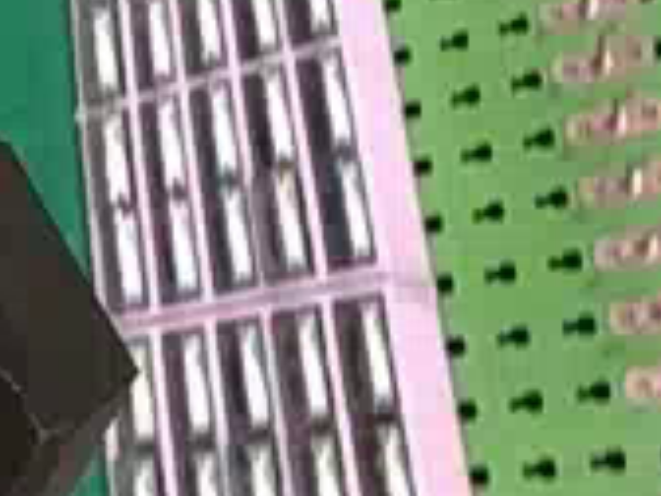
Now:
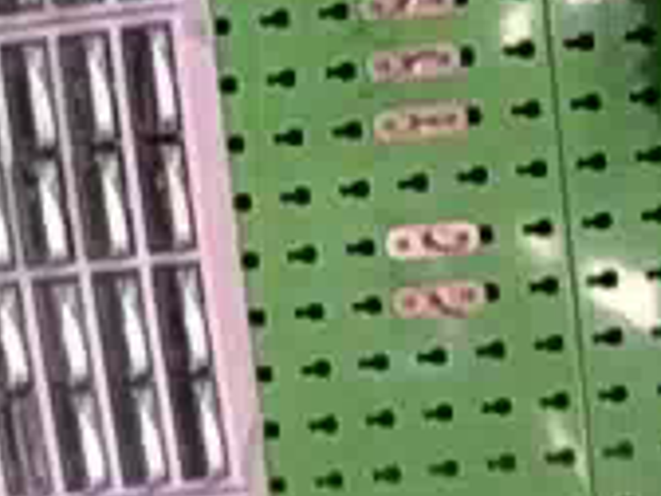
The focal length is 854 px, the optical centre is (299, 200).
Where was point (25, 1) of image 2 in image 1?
[239, 280]
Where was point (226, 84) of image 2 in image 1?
[452, 346]
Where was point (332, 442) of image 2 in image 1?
out of view
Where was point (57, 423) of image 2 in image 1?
out of view
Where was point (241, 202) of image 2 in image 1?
[478, 477]
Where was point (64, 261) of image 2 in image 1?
out of view
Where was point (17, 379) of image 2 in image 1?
out of view
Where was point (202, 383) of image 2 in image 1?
out of view
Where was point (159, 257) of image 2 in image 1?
out of view
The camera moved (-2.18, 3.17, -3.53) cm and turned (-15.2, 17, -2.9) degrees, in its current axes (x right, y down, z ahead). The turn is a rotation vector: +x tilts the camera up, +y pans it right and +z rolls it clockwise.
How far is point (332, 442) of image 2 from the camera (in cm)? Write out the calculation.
Same point in image 1: out of view, so can't triangulate
Estimated depth ≈ 73.3 cm
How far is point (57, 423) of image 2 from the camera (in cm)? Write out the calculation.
Same point in image 1: out of view, so can't triangulate
Estimated depth ≈ 58.6 cm
